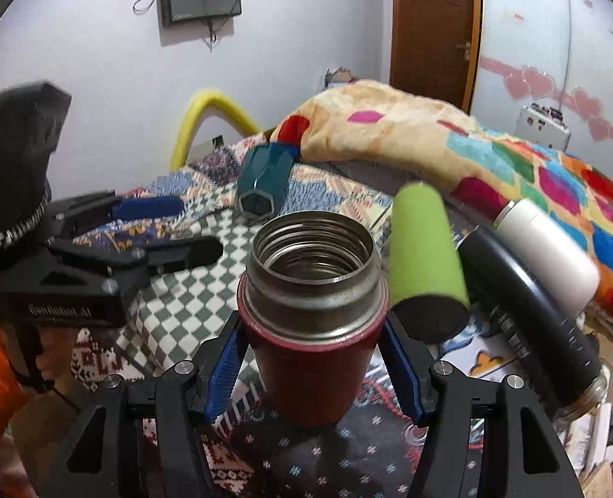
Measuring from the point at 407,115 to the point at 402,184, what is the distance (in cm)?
21.0

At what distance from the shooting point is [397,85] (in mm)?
2235

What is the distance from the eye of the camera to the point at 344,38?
156.0 cm

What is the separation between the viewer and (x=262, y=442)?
13.6 centimetres

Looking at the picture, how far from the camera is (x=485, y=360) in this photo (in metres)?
0.17

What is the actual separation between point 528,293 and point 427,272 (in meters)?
0.10

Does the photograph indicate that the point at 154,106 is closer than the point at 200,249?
No

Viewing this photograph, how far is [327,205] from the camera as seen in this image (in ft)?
1.10

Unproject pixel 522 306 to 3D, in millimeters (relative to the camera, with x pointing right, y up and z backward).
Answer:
(173, -46, -151)

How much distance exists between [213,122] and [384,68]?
2046 millimetres

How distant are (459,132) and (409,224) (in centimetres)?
49.3

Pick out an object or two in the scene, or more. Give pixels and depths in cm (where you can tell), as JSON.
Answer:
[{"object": "white bottle", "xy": [550, 252]}, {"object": "red flask cup", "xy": [314, 344], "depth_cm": 8.8}, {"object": "black bottle", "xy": [537, 306]}, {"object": "green bottle", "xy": [423, 259], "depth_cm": 17.7}]

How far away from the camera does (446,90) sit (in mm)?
1907

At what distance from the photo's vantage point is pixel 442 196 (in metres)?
0.48

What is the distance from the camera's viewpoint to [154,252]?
0.11 meters

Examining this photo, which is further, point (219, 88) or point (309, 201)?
point (219, 88)

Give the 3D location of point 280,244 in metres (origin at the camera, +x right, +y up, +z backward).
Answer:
(-0.012, 0.002, -0.119)

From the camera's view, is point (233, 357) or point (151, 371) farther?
point (151, 371)
